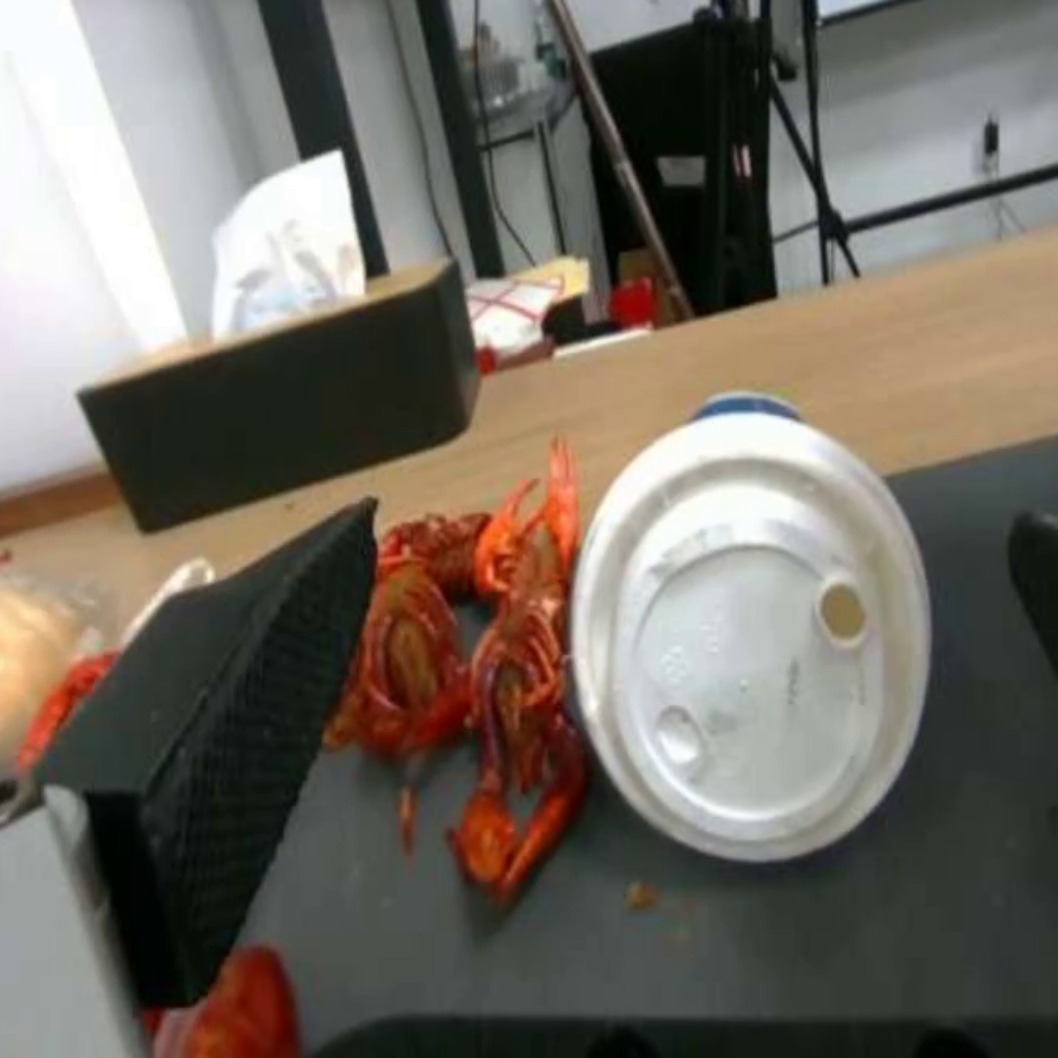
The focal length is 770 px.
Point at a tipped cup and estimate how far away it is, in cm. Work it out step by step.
Pixel: (750, 655)
Edge pixels: (570, 628), (931, 628)
Size in pixels = 931 − 570 = 361 px
True size ≈ 8.8 cm
Distance from the camera = focal length × true size ÷ size in pixels = 770 × 8.8 ÷ 361 = 18.8 cm
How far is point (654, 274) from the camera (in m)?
2.563
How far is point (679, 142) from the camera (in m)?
2.402
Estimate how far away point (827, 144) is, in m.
2.474
